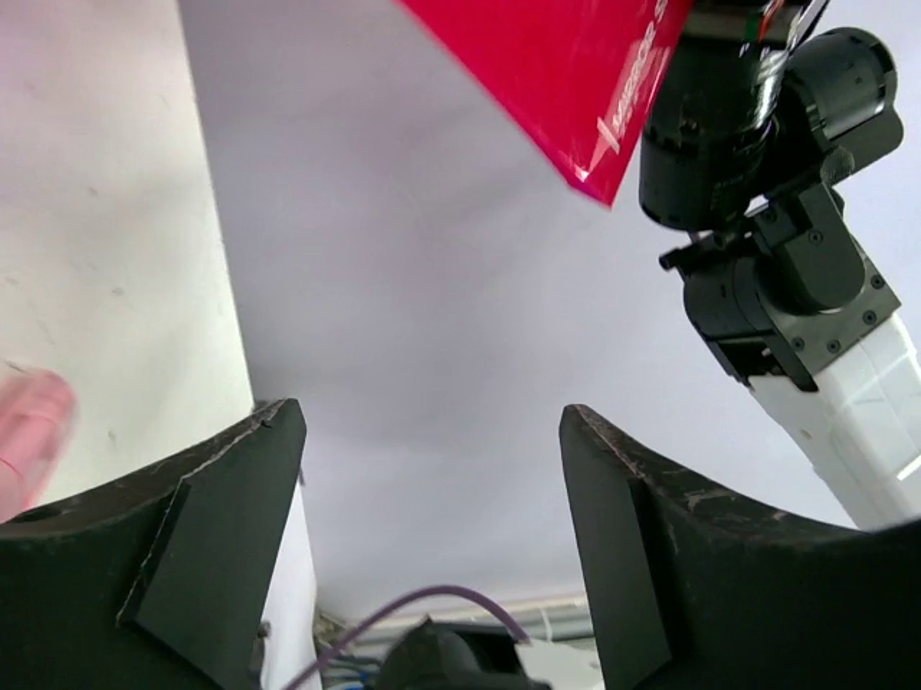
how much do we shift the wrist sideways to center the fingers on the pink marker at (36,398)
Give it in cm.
10.2 centimetres left, roughly.
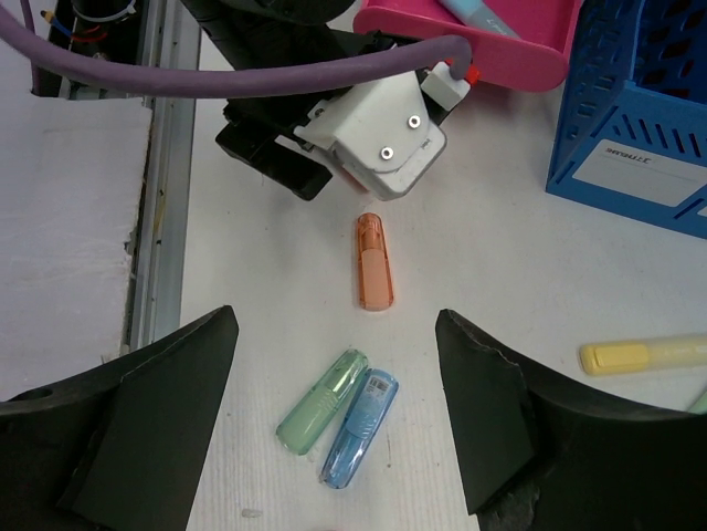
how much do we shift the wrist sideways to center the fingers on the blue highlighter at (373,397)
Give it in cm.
2.0 centimetres right, roughly.
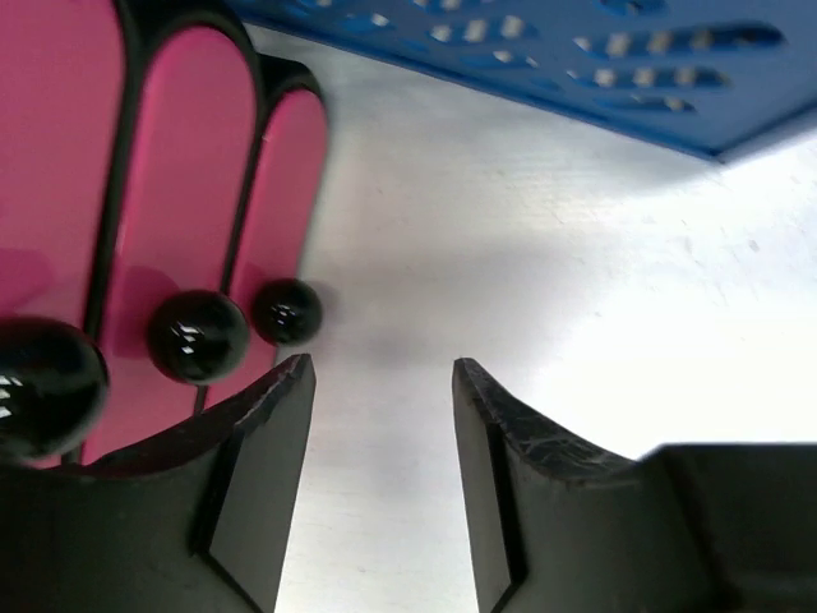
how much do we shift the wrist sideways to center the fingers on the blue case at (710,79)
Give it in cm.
9.1 centimetres right, roughly.
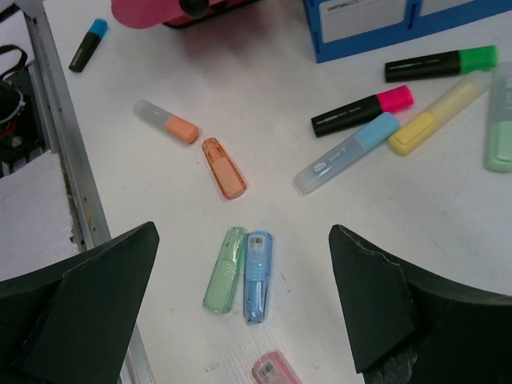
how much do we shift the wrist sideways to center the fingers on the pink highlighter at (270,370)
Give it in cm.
1.9 centimetres right, roughly.
